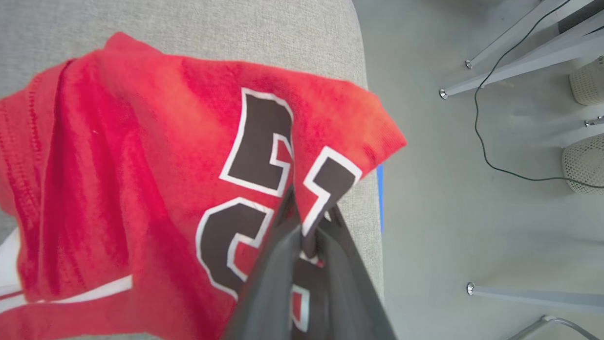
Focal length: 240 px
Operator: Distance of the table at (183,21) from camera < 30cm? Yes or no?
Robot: Yes
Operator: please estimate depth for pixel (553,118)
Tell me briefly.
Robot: Roughly 130.2cm.
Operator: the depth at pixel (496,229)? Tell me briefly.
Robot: 107.6cm from the camera.
